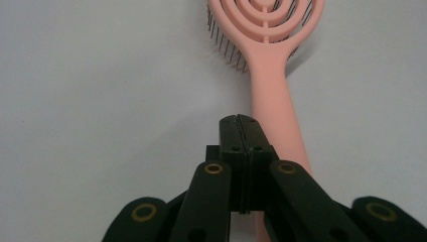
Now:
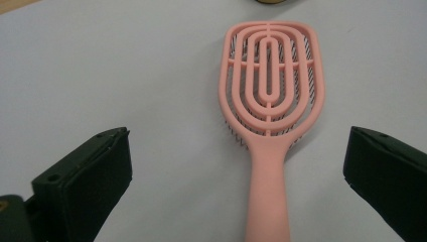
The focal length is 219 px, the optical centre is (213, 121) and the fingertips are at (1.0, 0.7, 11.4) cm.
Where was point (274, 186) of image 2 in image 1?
[278, 92]
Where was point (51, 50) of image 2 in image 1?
out of view
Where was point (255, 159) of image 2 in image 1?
[255, 68]
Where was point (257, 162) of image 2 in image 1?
[258, 71]
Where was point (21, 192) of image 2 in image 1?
out of view
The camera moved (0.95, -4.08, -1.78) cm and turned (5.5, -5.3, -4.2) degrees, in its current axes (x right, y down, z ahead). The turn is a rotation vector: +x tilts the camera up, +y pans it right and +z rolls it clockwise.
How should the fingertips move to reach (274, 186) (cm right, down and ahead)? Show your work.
In image 1: (278, 92)
Lens distortion: small
Corrected for the turn = (278, 92) rotated by (-5.5, 5.3, 4.2) degrees = (301, 118)
Shift in y = 118 - 186 = -68 px
Pixels from centre = 118 - 121 = -3 px
Depth = (focal length * move down - pixels from centre * move ahead) / shift = (219 * (-4.08) - (-3) * (-1.78)) / (-68) = (-893.52 - 5.34) / (-68) = -898.86 / (-68) = 13.2 cm
Right of the camera = (x - centre x) * depth / focal length = (274 - 213) * 13.2 / 219 = 3.7 cm
Down from the camera = (y - centre y) * depth / focal length = (186 - 121) * 13.2 / 219 = 3.9 cm
Offset = (right, down, depth) - fingertips = (3.7, 3.9, 13.2) - (1.0, 0.7, 11.4) = (2.7, 3.2, 1.8) cm
Between the fingers? no
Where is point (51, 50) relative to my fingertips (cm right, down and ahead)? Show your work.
In image 1: out of view, so can't triangulate
Depth ~ 22.1 cm
Right of the camera ~ -16.5 cm
Down from the camera ~ -7.2 cm
Offset = (right, down, depth) - fingertips = (-16.5, -7.2, 22.1) - (1.0, 0.7, 11.4) = (-17.5, -7.9, 10.7) cm
Between the fingers? no
